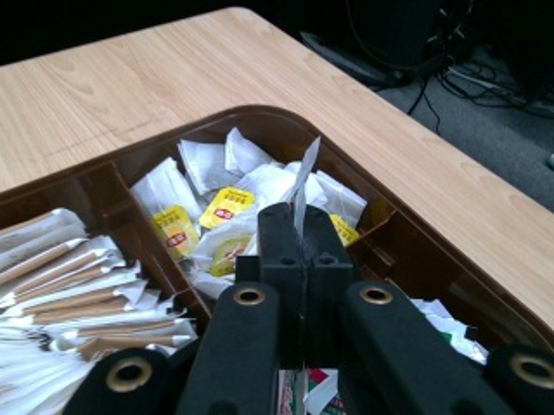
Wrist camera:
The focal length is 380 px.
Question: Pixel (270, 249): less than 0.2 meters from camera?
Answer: yes

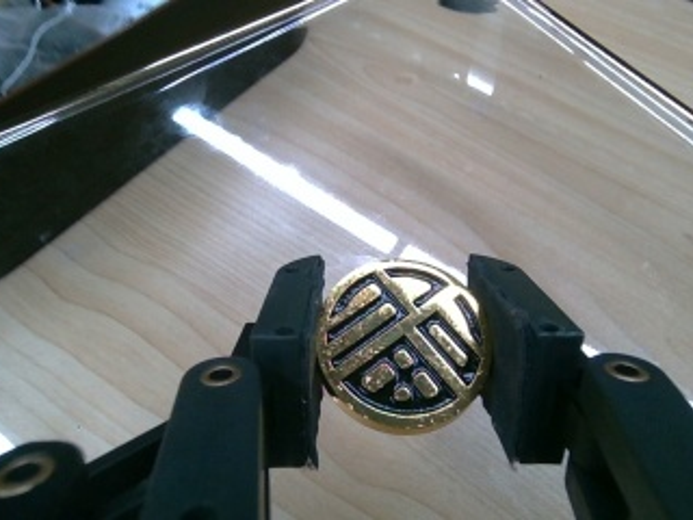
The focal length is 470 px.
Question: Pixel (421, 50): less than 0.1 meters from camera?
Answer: no

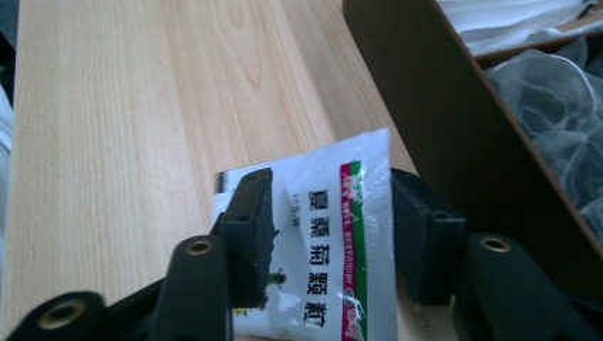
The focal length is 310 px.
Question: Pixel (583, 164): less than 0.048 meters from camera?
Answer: no

